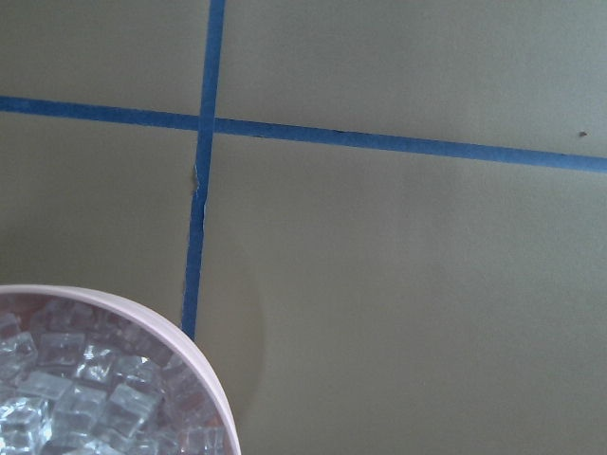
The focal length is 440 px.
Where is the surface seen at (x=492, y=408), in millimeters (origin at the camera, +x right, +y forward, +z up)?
(135, 314, -130)

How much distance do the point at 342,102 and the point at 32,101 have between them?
205 mm

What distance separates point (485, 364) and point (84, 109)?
1.070ft

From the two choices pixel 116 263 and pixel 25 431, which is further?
pixel 116 263

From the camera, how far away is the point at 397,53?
298 mm

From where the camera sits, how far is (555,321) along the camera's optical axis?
313 mm

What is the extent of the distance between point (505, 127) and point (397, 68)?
86mm

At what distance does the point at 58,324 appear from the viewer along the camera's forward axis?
248mm

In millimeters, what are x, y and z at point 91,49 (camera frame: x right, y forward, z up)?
(-140, 288, 116)

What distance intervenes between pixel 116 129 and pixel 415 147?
0.20 metres

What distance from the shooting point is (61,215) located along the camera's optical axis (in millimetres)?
292

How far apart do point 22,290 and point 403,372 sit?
0.782ft

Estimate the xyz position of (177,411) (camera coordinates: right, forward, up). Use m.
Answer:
(-0.074, 0.254, -0.108)

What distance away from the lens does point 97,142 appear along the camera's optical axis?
0.29 metres

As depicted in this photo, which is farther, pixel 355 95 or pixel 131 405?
pixel 355 95

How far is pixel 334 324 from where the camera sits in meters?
0.30

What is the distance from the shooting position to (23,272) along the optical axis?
0.959ft

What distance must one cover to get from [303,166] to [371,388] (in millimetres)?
162

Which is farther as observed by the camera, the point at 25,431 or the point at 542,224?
the point at 542,224

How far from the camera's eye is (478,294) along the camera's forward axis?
1.015ft

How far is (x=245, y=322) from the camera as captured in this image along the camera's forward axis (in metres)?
0.30
